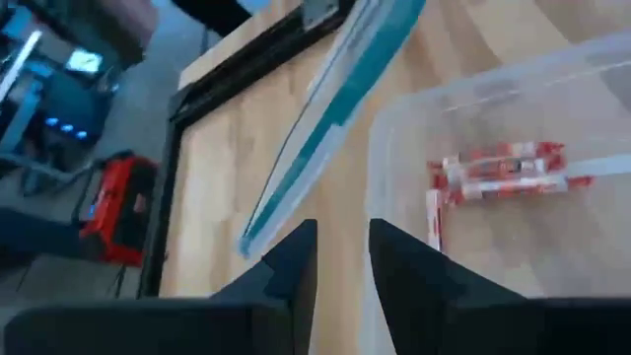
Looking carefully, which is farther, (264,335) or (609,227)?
(609,227)

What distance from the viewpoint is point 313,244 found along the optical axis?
8.5cm

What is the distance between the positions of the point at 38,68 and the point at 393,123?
3.00 meters

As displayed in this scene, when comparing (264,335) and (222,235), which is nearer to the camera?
(264,335)

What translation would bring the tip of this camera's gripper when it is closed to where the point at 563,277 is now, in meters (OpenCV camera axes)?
(0.148, 0.044, 0.094)

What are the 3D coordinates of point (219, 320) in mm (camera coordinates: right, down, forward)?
(-11, 15, 34)

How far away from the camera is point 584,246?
0.21m

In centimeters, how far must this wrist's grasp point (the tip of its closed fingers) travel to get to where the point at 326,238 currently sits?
22.1

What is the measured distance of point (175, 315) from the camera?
0.03 metres

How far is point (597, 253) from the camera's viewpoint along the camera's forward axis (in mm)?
199

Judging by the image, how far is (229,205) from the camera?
0.42 meters

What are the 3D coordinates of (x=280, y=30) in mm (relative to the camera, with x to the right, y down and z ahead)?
(-55, -219, 466)

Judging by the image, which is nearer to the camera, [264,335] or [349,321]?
[264,335]

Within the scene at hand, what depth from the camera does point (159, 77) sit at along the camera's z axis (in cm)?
258.4

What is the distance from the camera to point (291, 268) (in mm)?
69

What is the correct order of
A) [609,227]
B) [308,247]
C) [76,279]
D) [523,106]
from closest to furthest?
1. [308,247]
2. [609,227]
3. [523,106]
4. [76,279]

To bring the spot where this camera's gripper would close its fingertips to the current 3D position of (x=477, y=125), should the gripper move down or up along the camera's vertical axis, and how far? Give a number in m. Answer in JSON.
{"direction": "up", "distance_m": 0.069}

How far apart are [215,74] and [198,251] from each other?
289mm

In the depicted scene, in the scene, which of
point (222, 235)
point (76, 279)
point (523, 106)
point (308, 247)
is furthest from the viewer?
point (76, 279)

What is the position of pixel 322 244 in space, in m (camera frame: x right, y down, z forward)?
(0.005, 0.066, 0.326)

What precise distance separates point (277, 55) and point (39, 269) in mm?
2652

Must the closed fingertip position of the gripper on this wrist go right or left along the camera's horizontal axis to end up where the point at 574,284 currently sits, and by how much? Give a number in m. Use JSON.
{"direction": "right", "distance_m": 0.151}

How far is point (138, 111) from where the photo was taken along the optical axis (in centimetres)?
250.5

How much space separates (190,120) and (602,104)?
53.7cm

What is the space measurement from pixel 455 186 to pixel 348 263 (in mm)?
119

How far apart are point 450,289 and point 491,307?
0.57 inches

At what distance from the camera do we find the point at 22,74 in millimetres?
2241
